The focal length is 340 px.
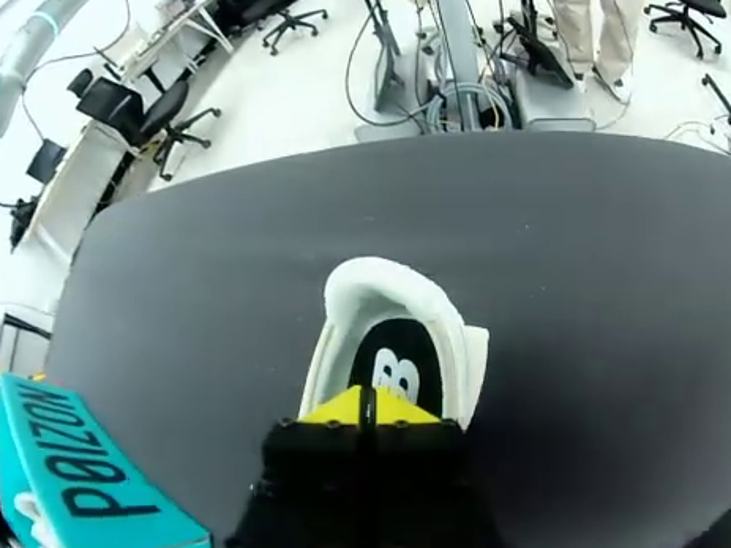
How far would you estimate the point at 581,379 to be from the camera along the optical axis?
182 millimetres

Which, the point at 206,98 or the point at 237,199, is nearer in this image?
the point at 237,199

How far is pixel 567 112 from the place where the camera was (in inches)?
29.46

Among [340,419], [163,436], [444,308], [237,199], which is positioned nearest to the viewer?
[340,419]

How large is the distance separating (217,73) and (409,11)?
192.9cm

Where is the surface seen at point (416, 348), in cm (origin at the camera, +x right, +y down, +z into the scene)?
(2.7, 3.9, 17.1)

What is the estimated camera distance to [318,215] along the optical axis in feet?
1.04

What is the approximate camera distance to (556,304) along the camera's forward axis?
209 millimetres

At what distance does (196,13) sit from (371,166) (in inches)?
146.00

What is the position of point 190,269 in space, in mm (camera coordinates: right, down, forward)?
(-210, -5, 361)

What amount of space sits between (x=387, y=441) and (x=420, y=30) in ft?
7.46

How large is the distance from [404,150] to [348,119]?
1375 millimetres

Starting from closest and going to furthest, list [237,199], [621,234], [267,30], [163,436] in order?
1. [621,234]
2. [163,436]
3. [237,199]
4. [267,30]

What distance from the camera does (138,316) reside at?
1.216 feet

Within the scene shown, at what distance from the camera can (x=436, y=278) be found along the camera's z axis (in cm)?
24.9

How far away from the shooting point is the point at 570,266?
8.44 inches

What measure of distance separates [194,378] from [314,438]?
275 mm

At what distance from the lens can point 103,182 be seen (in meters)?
2.28

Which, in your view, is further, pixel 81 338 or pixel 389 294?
pixel 81 338

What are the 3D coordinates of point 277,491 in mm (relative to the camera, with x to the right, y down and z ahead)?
(-21, 51, 64)

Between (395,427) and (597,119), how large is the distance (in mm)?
1549

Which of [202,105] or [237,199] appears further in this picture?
[202,105]

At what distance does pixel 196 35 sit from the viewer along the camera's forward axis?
8.912 feet
